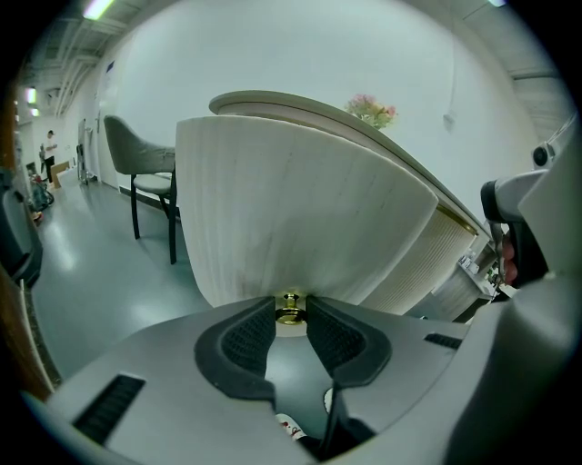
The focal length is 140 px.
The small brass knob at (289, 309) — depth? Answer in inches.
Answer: 3.7 inches
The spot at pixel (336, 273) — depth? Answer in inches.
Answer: 4.0 inches
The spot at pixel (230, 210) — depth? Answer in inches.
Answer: 3.4 inches
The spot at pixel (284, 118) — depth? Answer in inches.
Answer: 6.7 inches
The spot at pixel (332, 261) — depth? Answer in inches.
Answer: 3.8 inches
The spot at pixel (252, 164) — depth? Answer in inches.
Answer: 2.8 inches
